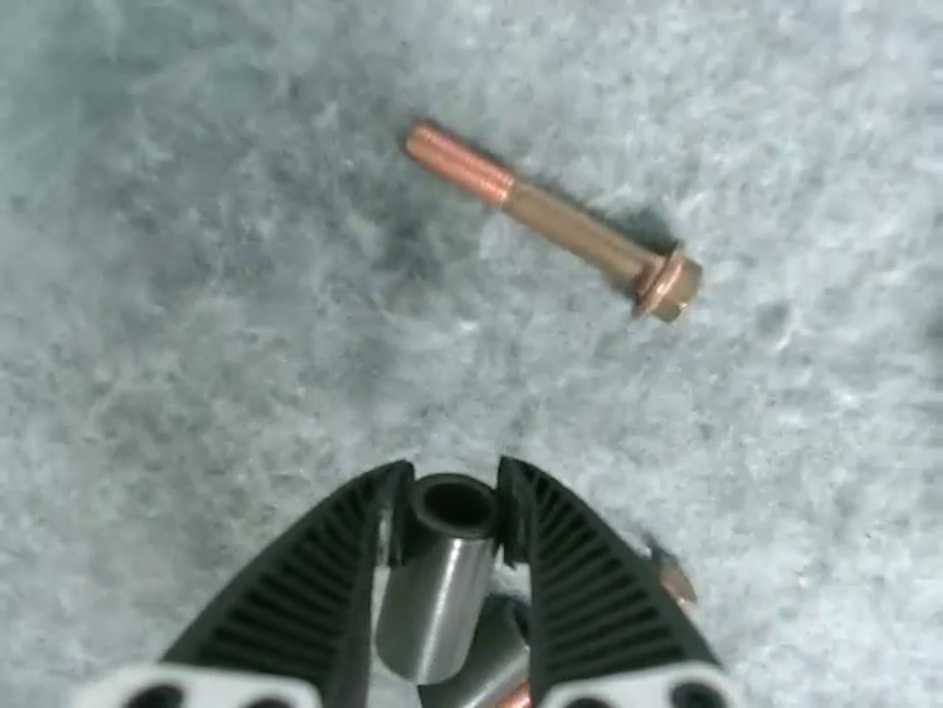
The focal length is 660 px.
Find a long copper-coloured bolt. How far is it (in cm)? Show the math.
Location: (553, 221)
Edges: (423, 120), (692, 299)
Apparent size = sqrt((692 - 423)**2 + (299 - 120)**2) = 323 px
Physical size ~ 7.5 cm
Distance from the camera = focal length * physical size / apparent size = 660 * 7.5 / 323 = 15.3 cm
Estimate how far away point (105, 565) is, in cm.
18.3
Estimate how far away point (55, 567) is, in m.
0.184
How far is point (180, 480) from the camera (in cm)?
17.7
